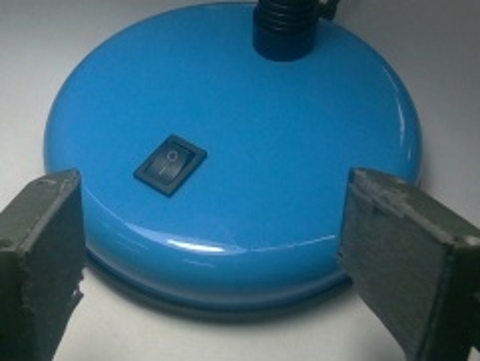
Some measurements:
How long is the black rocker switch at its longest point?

21 millimeters

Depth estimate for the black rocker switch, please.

142 millimeters

